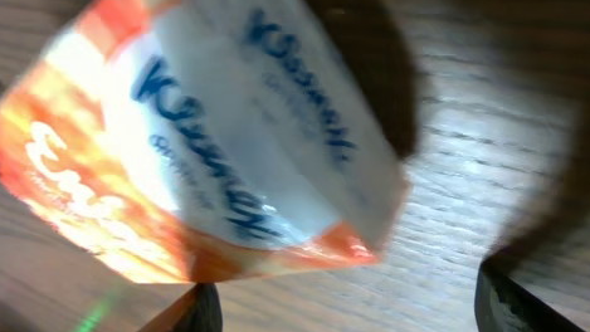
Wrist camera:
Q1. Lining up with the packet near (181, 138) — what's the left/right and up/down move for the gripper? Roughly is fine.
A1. Correction is 2 centimetres to the left and 5 centimetres up.

